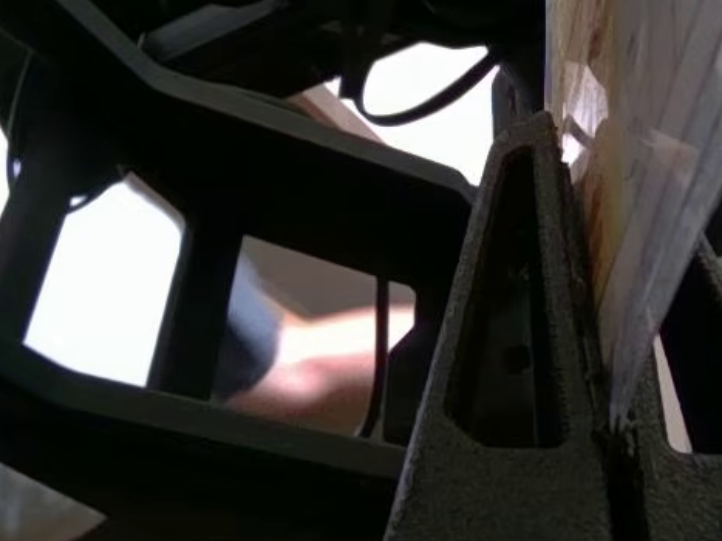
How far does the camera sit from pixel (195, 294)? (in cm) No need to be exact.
25cm, roughly.

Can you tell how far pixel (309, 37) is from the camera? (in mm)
It's 519mm away.

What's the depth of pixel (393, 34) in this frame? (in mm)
Close to 512mm.

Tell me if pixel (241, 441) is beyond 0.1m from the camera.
Yes

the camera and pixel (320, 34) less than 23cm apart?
No

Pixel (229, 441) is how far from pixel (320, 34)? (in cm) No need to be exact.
I'd say 36cm.

